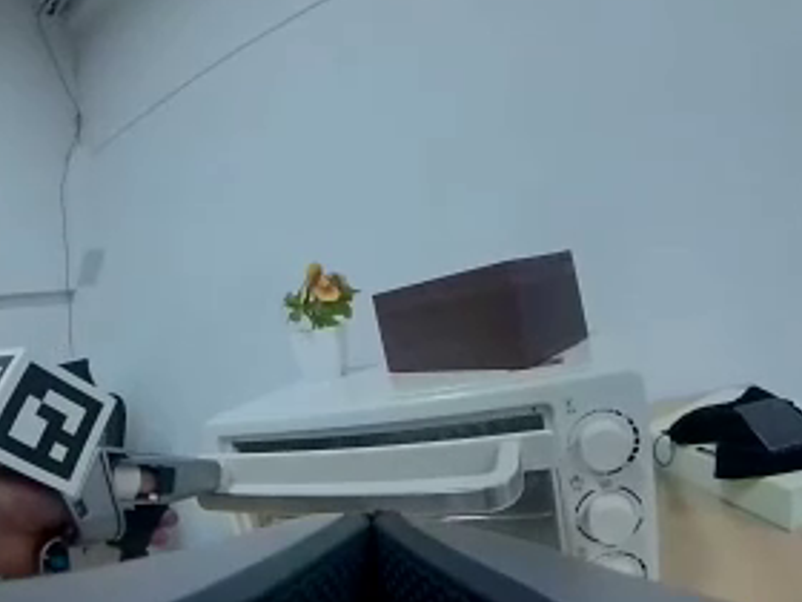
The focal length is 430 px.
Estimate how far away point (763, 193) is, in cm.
82.3
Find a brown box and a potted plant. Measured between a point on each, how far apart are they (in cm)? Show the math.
Brown box: pixel (496, 319), depth ~ 38.5 cm
Potted plant: pixel (316, 308), depth ~ 56.5 cm
Offset across the image ~ 19.0 cm
Depth offset = 56.5 - 38.5 = 18.0 cm
Distance = sqrt(offset across the image**2 + depth offset**2) = sqrt(19.0**2 + 18.0**2) = 26.2 cm
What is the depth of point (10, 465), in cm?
18.0
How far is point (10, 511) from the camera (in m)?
0.182
